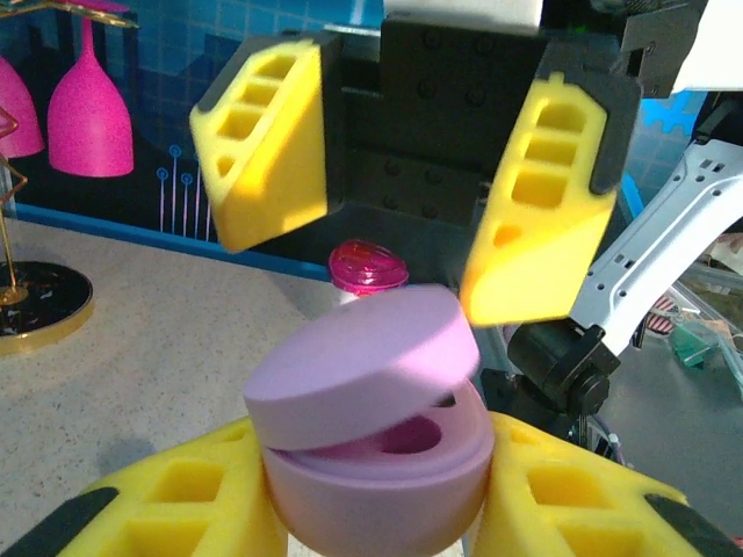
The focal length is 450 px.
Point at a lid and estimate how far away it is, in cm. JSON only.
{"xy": [367, 366], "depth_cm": 6.1}
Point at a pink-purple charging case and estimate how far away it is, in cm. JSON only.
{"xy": [377, 467], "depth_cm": 6.0}
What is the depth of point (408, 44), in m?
0.140
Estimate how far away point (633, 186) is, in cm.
67.2
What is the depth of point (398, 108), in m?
0.154
